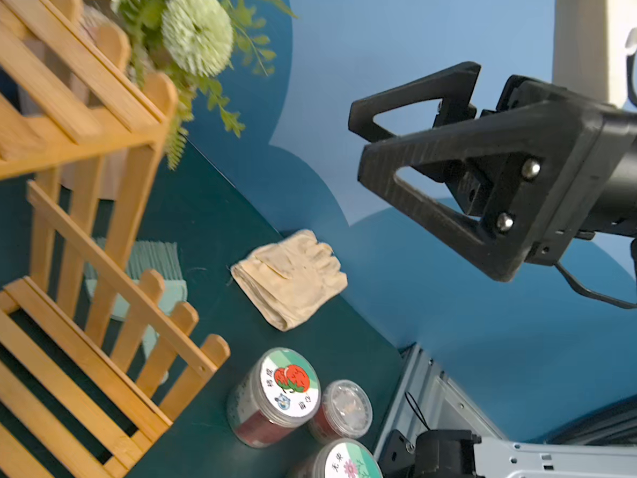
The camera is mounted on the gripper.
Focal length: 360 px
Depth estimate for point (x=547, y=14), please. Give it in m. approximately 0.485 m
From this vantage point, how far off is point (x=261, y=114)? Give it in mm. approximately 666 mm
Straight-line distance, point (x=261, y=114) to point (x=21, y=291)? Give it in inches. approximately 17.9 in
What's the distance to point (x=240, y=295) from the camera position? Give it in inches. approximately 20.6 in
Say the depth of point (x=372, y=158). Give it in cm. approximately 16.3 cm
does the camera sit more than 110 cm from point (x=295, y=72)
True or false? false
